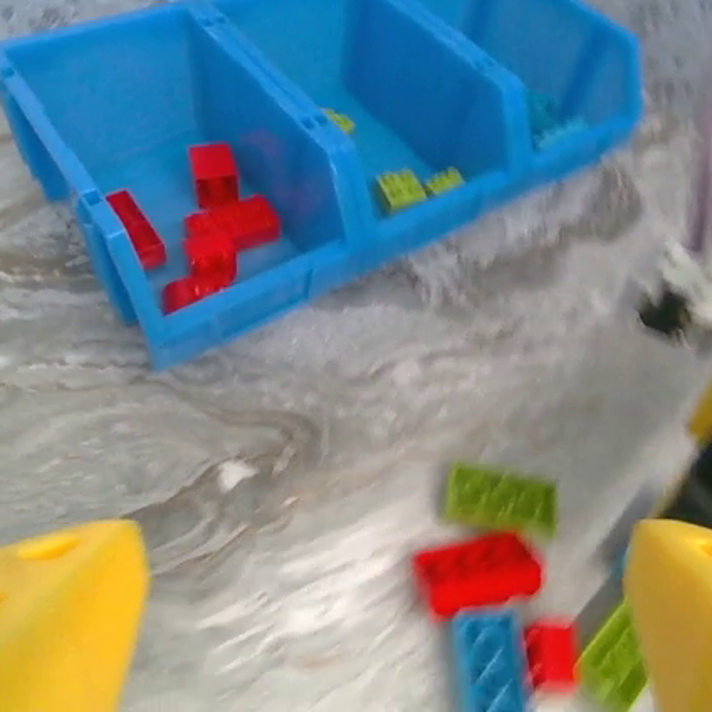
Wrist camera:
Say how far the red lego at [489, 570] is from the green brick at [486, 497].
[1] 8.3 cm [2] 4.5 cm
2
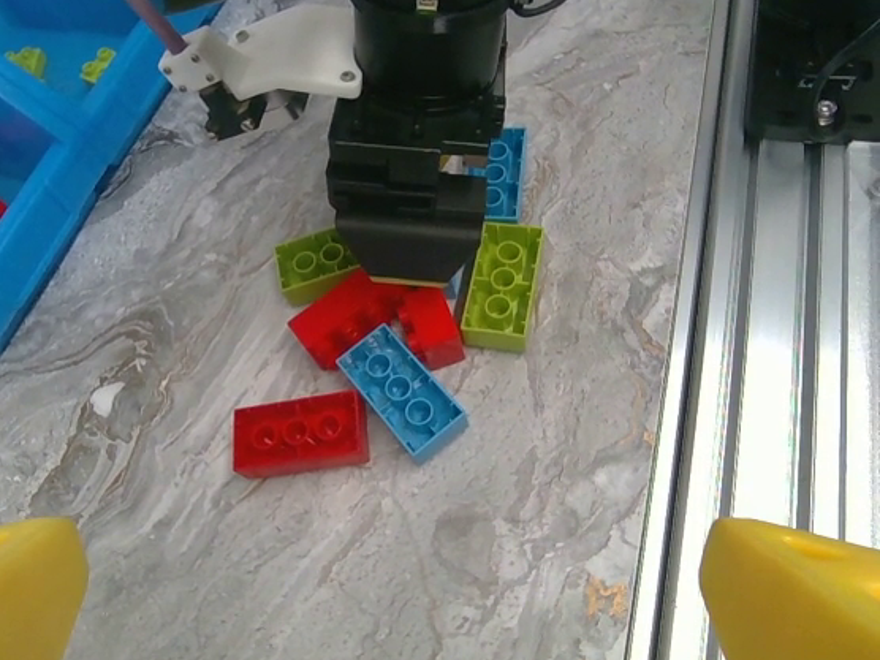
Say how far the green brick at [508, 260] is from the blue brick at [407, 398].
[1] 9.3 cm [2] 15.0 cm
1
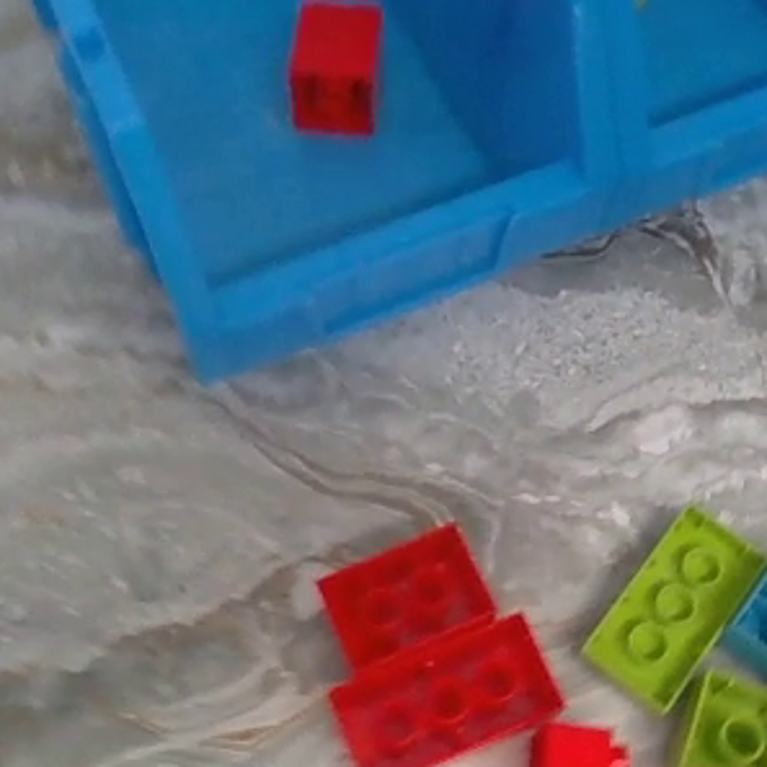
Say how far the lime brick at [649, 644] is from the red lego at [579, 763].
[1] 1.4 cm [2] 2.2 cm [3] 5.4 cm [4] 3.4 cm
3
